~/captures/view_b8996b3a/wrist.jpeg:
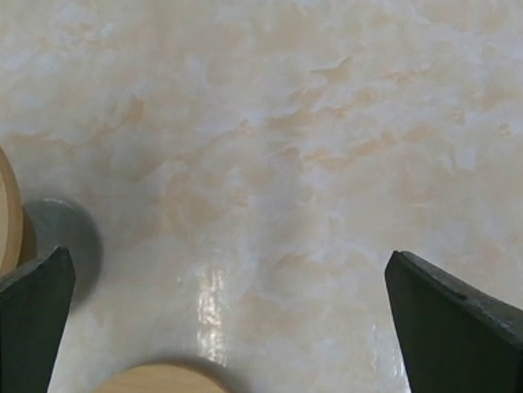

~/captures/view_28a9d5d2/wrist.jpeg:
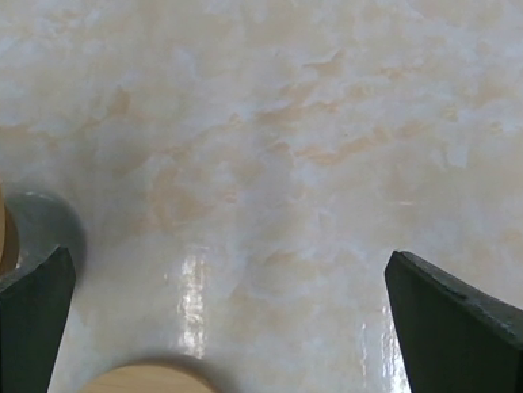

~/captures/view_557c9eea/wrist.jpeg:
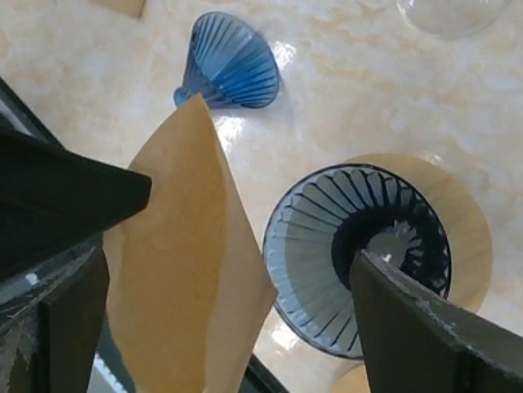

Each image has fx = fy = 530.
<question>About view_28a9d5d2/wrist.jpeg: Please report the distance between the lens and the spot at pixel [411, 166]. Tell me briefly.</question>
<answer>Around 0.338 m.</answer>
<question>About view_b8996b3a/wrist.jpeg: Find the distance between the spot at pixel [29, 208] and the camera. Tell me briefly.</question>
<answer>It's about 0.359 m away.</answer>
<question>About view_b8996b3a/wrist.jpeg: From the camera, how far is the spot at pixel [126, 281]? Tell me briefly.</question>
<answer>It's about 0.347 m away.</answer>
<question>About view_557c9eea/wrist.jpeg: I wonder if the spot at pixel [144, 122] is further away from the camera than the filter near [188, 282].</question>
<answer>Yes.</answer>
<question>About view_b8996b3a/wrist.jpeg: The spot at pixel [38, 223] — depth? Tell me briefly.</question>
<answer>Estimated at 0.357 m.</answer>
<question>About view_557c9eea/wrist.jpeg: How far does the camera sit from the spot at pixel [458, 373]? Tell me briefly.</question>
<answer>Roughly 0.082 m.</answer>
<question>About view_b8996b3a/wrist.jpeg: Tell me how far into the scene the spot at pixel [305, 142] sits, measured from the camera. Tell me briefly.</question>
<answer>Somewhere near 0.351 m.</answer>
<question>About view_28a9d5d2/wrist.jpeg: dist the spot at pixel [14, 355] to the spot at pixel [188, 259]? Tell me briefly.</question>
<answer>About 0.229 m, straight-line.</answer>
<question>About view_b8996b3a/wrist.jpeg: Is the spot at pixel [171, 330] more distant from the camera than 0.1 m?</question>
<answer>Yes.</answer>
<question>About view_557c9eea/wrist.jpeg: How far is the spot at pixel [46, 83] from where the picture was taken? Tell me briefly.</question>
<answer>Looks like 0.606 m.</answer>
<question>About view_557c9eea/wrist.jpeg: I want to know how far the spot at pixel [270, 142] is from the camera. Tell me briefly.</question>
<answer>I'd say 0.496 m.</answer>
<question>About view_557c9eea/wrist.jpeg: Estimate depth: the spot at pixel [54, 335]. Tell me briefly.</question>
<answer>Approximately 0.104 m.</answer>
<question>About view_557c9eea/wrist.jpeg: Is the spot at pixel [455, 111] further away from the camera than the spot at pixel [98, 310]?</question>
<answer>Yes.</answer>
